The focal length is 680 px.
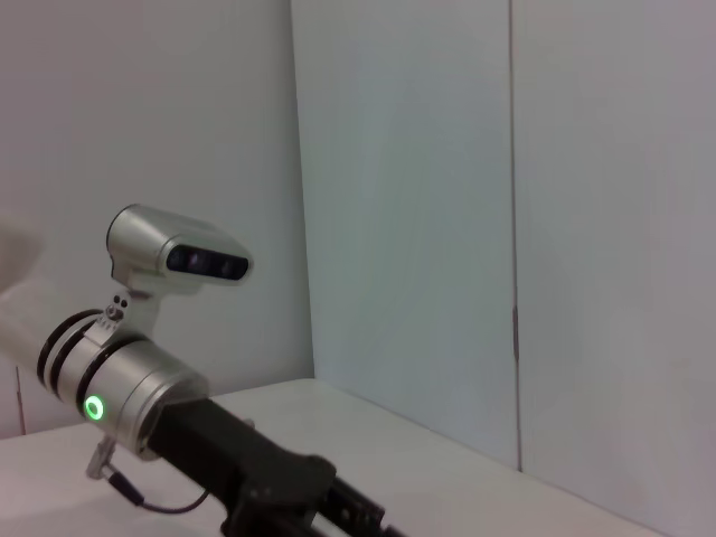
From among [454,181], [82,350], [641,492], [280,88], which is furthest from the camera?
[280,88]

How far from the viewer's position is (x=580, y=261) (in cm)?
58.8

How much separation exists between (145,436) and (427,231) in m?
0.408

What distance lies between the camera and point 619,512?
22.75 inches

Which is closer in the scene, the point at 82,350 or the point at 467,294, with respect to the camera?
the point at 82,350

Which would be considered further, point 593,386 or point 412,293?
point 412,293

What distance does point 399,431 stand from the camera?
760mm

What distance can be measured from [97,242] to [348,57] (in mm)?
370

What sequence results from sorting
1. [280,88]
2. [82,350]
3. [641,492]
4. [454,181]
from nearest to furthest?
[82,350] < [641,492] < [454,181] < [280,88]

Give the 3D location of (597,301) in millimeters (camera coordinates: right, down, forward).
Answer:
(197, 26, 578)

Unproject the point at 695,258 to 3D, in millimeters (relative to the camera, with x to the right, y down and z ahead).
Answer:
(243, -9, 505)

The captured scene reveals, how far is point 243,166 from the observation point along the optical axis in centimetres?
88.4

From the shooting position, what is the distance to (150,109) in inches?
32.02

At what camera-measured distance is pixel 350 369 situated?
0.893 metres

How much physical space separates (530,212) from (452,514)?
27.6cm

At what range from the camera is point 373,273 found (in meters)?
0.837

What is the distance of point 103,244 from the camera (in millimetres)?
801

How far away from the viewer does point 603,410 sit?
586mm

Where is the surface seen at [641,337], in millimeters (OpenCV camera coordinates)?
(222, 53, 549)

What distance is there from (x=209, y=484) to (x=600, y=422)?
1.151 ft

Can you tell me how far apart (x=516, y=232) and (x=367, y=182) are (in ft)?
0.783

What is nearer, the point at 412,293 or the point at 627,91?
the point at 627,91

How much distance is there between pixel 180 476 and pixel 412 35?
51.2cm
